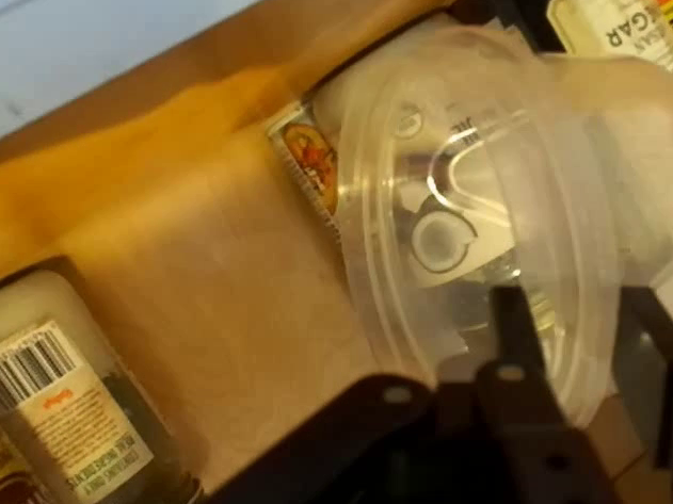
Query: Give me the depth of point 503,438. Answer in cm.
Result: Looks like 10.1 cm.
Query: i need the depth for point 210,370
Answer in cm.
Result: That's 42.1 cm.
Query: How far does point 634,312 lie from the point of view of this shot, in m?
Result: Depth: 0.149 m.
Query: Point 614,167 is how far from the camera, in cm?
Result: The depth is 15.5 cm.
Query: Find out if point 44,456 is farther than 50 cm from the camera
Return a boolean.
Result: False
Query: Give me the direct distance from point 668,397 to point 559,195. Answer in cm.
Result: I get 4.4 cm.
